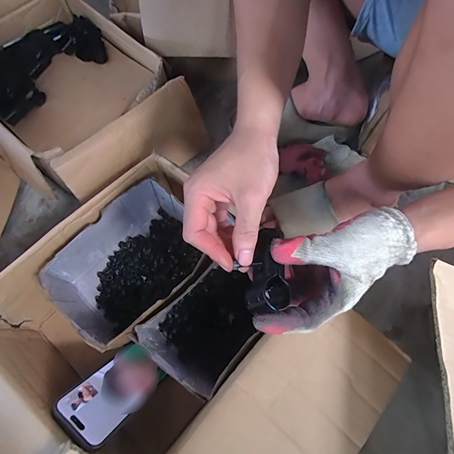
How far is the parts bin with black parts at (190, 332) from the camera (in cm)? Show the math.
Endpoints: (153, 362), (249, 280)
Physical size ≈ 17.6 cm
Apparent size = √((249 − 153)² + (362 − 280)²) = 126 px
Focal length ≈ 300 px
Depth = focal length × physical size / apparent size = 300 × 17.6 / 126 = 41.9 cm
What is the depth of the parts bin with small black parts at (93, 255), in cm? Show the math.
Endpoints: (181, 203), (67, 318)
Physical size ≈ 24.1 cm
Apparent size = √((181 − 67)² + (318 − 203)²) = 162 px
Depth = focal length × physical size / apparent size = 300 × 24.1 / 162 = 44.6 cm
